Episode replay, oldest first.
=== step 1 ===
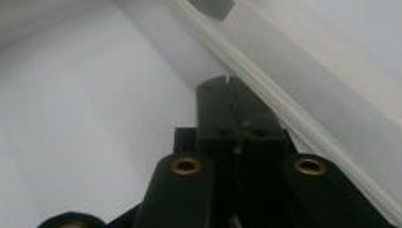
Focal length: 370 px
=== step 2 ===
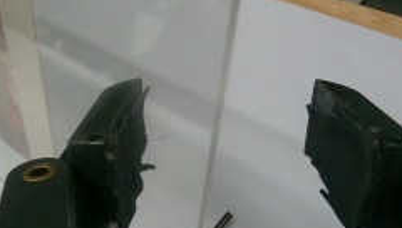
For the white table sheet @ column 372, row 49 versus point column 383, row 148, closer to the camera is point column 383, row 148.
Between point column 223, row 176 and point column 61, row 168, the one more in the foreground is point column 61, row 168.
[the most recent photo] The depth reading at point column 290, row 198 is 250 mm.
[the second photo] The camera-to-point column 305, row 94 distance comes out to 313 mm.
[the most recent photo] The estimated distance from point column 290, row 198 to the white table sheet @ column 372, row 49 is 190 mm.
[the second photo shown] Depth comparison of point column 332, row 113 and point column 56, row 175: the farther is point column 332, row 113.
